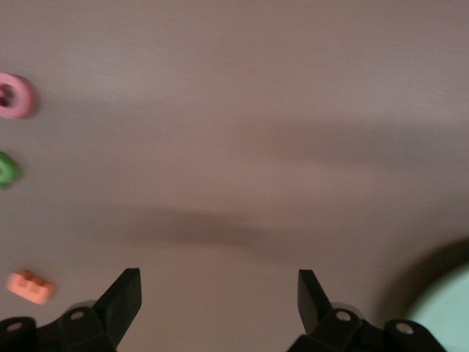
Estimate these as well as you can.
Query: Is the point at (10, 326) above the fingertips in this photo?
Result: no
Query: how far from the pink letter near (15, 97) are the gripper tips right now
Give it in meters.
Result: ~0.211 m
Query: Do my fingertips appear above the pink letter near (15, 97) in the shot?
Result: no
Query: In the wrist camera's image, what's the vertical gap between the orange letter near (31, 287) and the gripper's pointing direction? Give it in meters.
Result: down: 0.042 m
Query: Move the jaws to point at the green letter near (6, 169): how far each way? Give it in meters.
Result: left: 0.175 m; up: 0.064 m
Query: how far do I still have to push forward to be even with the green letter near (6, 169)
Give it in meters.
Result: ~0.067 m
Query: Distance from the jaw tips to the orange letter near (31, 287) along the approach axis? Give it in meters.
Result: ~0.084 m
